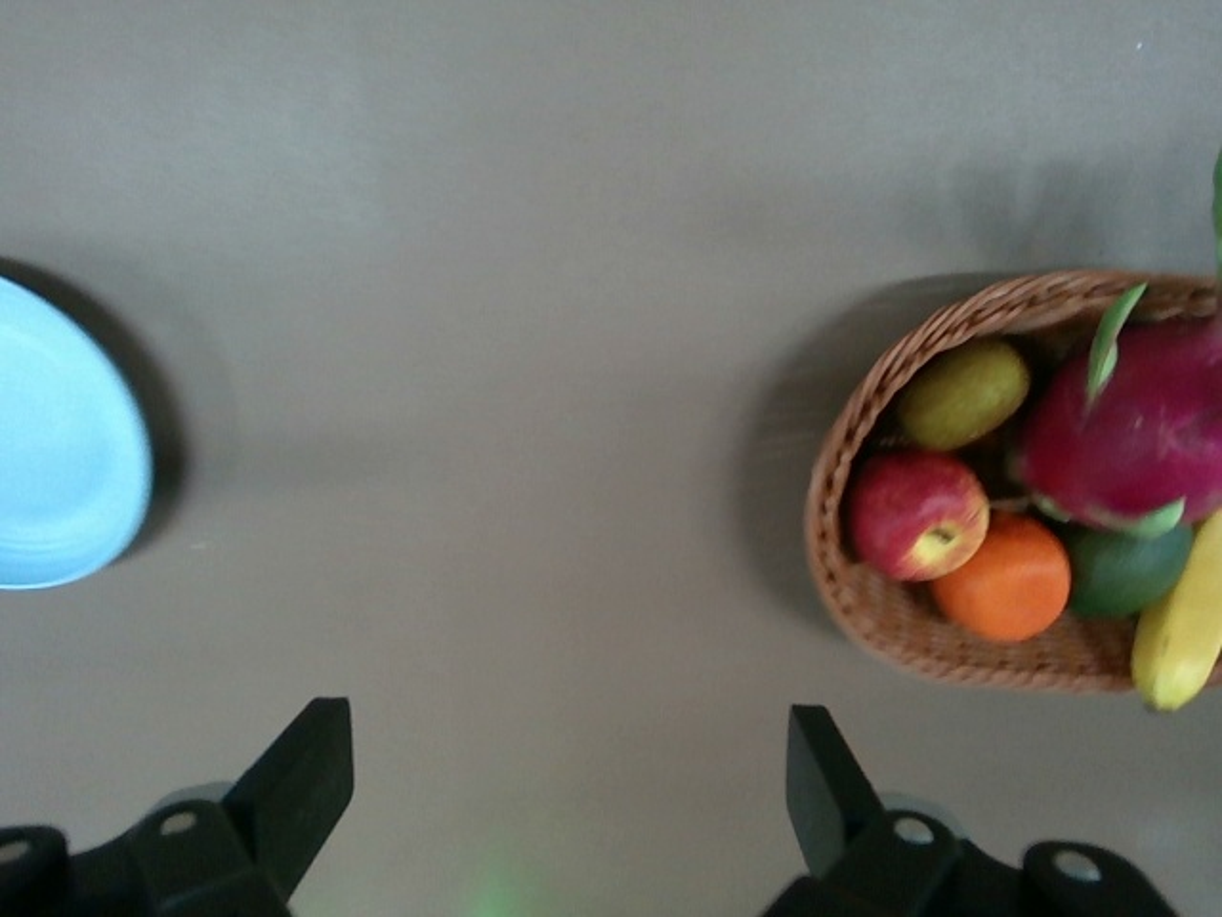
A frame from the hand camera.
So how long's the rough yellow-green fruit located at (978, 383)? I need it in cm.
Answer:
6.5 centimetres
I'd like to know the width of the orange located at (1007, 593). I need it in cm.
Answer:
6.9 centimetres
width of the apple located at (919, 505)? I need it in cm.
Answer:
7.1 centimetres
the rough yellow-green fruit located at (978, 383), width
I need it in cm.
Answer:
4.6 centimetres
